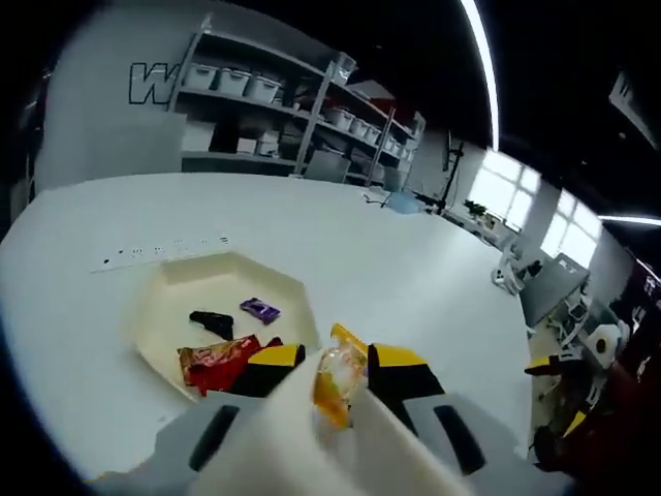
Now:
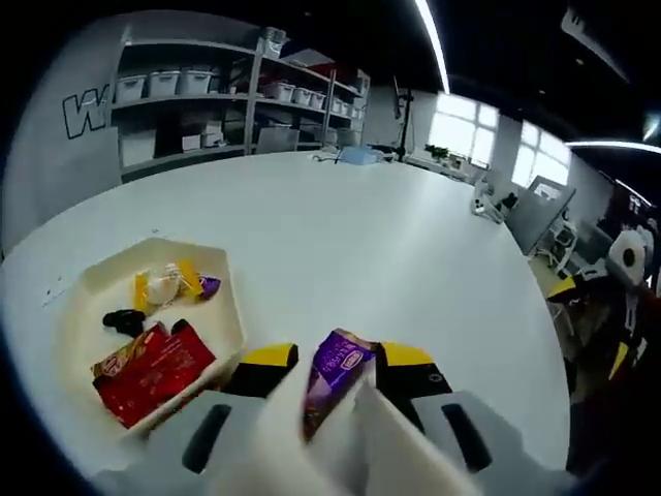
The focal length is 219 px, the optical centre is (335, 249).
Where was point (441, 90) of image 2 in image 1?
[490, 146]
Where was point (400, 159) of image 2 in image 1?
[439, 212]
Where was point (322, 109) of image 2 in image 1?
[376, 144]
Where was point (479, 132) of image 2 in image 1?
[518, 195]
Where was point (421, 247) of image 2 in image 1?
[441, 308]
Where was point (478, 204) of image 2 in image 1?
[499, 274]
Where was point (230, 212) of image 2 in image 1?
[292, 240]
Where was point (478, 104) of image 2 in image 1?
[523, 166]
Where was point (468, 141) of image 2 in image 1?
[506, 202]
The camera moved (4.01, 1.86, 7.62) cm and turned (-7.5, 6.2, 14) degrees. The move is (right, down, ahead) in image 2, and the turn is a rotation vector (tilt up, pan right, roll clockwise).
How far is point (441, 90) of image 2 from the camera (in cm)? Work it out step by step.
Same point in image 1: (490, 146)
Lens distortion: too large to triangulate
Estimated depth ~ 370.3 cm
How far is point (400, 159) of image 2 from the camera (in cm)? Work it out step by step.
Same point in image 1: (439, 212)
Lens distortion: too large to triangulate
Estimated depth ~ 182.4 cm
